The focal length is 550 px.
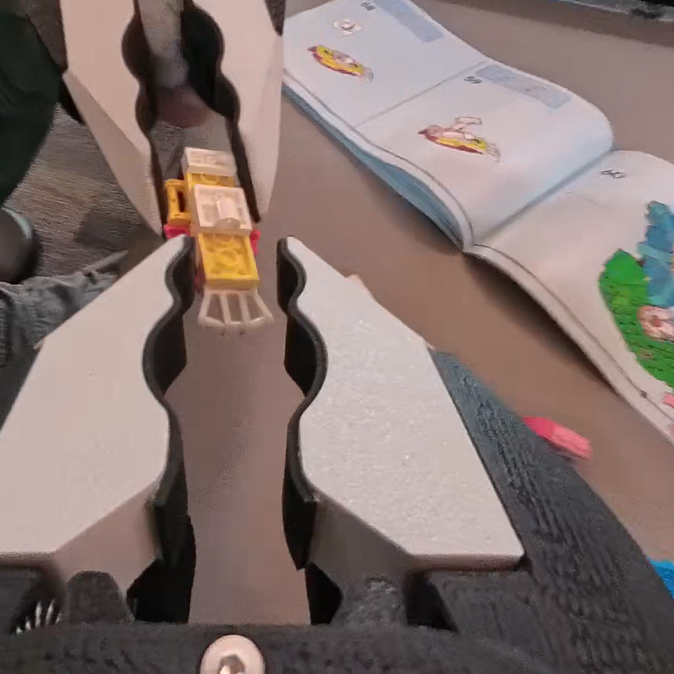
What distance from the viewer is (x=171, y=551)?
7.8 centimetres

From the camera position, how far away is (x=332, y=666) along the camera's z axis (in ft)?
0.18

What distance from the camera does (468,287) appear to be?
283 millimetres

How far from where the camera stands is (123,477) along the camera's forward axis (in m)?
0.07

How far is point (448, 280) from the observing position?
28.2 centimetres

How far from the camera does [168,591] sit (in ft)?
0.64

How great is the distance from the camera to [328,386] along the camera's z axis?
9.0 centimetres

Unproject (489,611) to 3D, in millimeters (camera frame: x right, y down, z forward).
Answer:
(15, 29, 65)

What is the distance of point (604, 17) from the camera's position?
413 millimetres

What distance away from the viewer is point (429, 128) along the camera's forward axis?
1.028 ft
